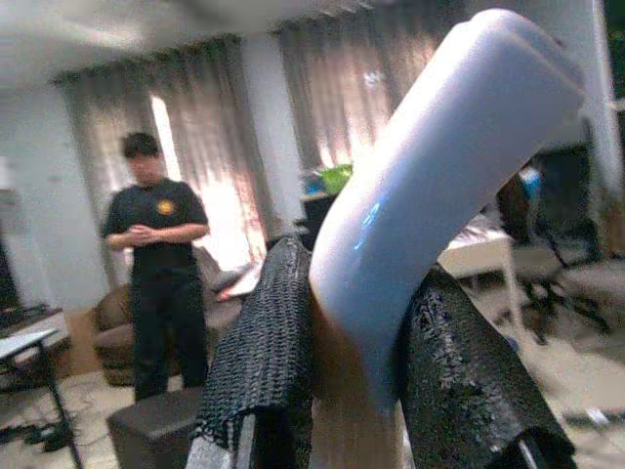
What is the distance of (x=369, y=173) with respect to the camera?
0.241 feet

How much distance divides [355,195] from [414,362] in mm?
31

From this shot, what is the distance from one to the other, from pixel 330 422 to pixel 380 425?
0.010 meters

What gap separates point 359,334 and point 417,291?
1.3 centimetres

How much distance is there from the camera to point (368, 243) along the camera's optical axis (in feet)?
0.229

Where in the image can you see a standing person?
(161, 263)

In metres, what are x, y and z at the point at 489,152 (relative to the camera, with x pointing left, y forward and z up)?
(-0.031, 0.069, 0.013)

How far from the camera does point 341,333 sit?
0.074 metres

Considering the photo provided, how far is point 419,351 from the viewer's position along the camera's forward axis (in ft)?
0.214

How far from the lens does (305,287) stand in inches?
3.04

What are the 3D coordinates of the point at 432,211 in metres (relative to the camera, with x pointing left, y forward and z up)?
(-0.021, 0.070, 0.003)

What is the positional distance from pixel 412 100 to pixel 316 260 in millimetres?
35

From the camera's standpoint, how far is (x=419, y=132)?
69 mm

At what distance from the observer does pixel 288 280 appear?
0.077 metres

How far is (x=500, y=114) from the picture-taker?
0.220 ft
